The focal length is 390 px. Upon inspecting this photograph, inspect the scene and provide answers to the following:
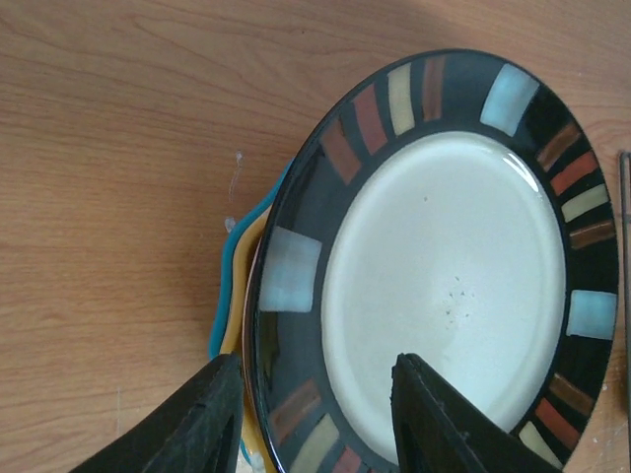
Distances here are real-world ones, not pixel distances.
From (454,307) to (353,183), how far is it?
85 millimetres

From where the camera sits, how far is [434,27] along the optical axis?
24.9 centimetres

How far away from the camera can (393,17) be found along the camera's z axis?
0.234m

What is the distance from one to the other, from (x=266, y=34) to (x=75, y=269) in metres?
0.145

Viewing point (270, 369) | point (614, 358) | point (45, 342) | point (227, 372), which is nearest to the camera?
point (227, 372)

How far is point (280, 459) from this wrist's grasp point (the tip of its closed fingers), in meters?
0.050

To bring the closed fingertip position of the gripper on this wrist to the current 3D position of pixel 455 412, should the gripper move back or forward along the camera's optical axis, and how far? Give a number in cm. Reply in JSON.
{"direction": "back", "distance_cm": 3.2}

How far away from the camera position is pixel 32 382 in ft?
0.507

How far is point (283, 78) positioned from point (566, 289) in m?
0.198

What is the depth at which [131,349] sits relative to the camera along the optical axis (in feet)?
0.561

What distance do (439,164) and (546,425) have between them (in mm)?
156

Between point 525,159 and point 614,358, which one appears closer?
point 525,159

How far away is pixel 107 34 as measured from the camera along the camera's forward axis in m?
0.165

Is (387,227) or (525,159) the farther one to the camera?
(525,159)

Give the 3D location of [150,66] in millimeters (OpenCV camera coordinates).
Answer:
(-73, -77, 173)

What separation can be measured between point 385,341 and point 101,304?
4.86 inches

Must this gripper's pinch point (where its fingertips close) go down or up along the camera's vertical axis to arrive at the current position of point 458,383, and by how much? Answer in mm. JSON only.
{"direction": "down", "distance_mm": 37}

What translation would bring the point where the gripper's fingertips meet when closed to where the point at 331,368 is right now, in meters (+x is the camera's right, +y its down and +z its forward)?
(0.006, 0.016, 0.054)

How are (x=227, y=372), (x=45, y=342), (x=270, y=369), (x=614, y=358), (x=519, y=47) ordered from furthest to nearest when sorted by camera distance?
(x=614, y=358)
(x=519, y=47)
(x=45, y=342)
(x=270, y=369)
(x=227, y=372)

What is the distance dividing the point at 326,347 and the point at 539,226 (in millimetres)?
143

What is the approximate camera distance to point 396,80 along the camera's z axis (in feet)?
0.478

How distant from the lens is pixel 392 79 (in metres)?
0.144

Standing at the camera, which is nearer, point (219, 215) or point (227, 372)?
point (227, 372)

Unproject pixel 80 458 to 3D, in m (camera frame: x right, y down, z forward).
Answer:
(-0.099, 0.094, 0.162)

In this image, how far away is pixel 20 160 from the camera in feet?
0.498

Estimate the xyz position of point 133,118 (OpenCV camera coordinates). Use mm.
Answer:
(-79, -53, 170)

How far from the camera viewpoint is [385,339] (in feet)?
0.544
